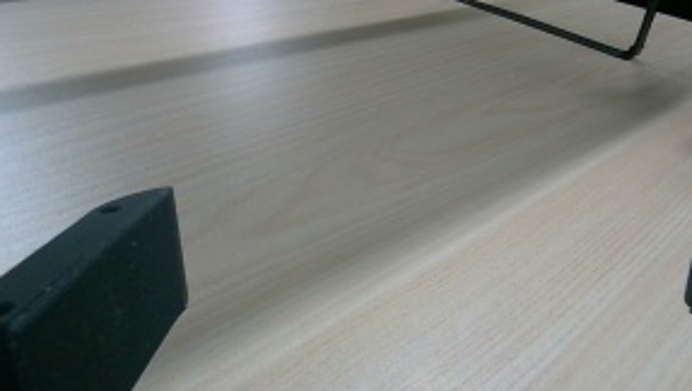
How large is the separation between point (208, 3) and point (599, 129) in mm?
367

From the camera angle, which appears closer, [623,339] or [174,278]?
[174,278]

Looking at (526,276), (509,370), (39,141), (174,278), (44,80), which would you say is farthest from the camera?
(44,80)

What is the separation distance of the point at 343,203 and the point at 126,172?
0.106 m

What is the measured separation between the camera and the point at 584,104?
0.354m

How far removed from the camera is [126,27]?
1.409 feet

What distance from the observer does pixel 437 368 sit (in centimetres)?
17.5

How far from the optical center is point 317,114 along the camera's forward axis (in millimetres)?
322

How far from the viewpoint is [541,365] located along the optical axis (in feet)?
0.578

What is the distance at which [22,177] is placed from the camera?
25.6cm

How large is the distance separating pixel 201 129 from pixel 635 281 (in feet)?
0.762

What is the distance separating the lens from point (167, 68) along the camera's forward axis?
1.202ft

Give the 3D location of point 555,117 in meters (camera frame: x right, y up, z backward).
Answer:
(0.141, 0.052, -0.337)

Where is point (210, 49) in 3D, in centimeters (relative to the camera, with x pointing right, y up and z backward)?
(-10.1, 11.0, -39.8)

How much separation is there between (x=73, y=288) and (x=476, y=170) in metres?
0.236

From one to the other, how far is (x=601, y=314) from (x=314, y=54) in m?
0.289

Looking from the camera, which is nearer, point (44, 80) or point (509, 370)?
point (509, 370)

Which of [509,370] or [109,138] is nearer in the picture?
[509,370]

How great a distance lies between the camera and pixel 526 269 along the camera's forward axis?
215mm

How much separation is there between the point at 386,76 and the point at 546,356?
0.248 m

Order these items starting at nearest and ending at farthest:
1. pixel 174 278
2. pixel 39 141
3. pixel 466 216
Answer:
pixel 174 278, pixel 466 216, pixel 39 141

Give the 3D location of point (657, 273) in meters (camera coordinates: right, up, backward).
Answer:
(0.133, -0.034, -0.215)

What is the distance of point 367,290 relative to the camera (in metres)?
0.203
